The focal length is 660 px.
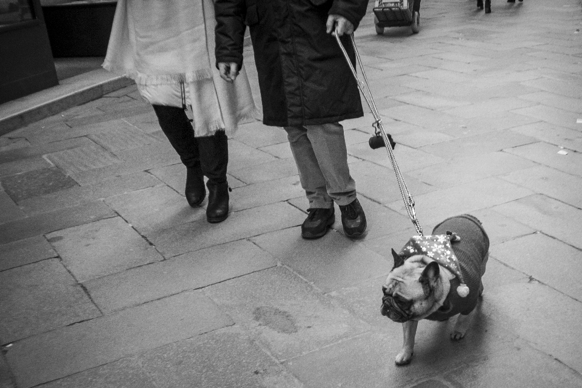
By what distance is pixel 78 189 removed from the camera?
4.44 m

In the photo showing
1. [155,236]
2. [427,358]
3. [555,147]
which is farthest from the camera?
[555,147]

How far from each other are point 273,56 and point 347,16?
17.5 inches

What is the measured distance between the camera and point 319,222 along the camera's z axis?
3.48 m

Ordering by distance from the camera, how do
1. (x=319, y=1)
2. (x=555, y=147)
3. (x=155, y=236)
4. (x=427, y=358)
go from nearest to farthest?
1. (x=427, y=358)
2. (x=319, y=1)
3. (x=155, y=236)
4. (x=555, y=147)

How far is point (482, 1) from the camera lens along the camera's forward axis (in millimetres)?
11672

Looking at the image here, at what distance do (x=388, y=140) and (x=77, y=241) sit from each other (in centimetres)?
184

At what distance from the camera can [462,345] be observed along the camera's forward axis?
2.52 m

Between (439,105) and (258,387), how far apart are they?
397 cm

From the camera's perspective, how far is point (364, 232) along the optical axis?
350cm

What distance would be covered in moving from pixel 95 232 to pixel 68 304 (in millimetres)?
793

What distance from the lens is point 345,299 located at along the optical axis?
9.49 feet

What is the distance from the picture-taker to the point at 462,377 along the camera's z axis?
2.34m

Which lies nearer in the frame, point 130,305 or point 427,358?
point 427,358

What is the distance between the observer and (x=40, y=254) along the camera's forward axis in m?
3.51

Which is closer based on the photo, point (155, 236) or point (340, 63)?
point (340, 63)

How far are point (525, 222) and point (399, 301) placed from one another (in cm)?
160

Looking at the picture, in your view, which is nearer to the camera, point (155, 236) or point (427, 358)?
point (427, 358)

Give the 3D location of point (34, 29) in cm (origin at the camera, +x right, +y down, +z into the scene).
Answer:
(-273, -176, 708)

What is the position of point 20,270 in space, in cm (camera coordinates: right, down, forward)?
(-137, 39, 336)

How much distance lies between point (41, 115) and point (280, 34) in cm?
413

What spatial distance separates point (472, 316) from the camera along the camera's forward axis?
2.68m

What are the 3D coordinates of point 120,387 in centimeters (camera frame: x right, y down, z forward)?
(-62, 70, 241)
